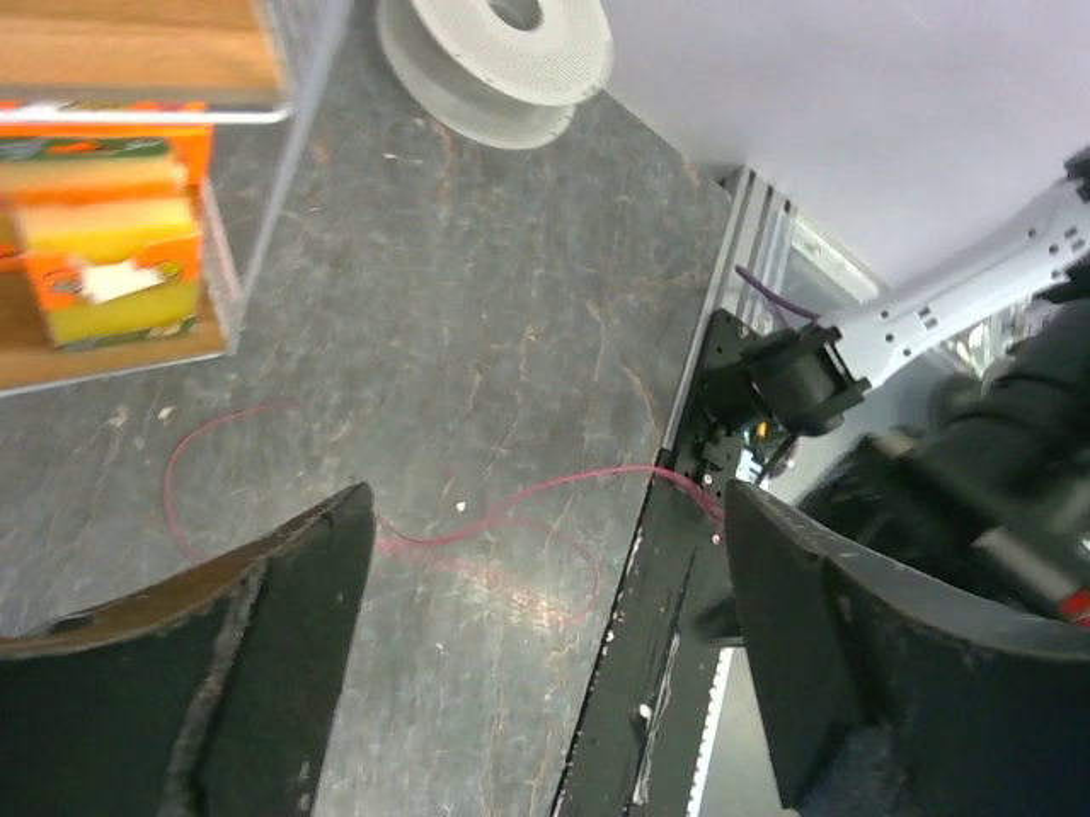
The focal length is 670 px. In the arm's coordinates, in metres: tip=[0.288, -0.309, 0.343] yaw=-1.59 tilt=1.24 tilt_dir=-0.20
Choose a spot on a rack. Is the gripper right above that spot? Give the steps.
Rack: pixel (263, 102)
Going straight down, the gripper lands at: (311, 589)
Gap right in the image ≈ -0.070 m
Gap up in the image ≈ 0.146 m
Image right, in the arm's axes = (cos(yaw), sin(yaw)) = (cos(-1.59), sin(-1.59)) = (-0.019, -1.000)
Image up, in the arm's axes = (-sin(yaw), cos(yaw)) = (1.000, -0.019)
Move = gap right * image right + gap up * image up = -0.070 * (-0.019, -1.000) + 0.146 * (1.000, -0.019) = (0.147, 0.067) m
Goal = tip + move = (0.288, -0.309) + (0.147, 0.067) = (0.435, -0.242) m
Length of the move = sqrt(0.147^2 + 0.067^2) = 0.162 m
Lined up (within 0.02 m)? 0.162 >= 0.02, so no
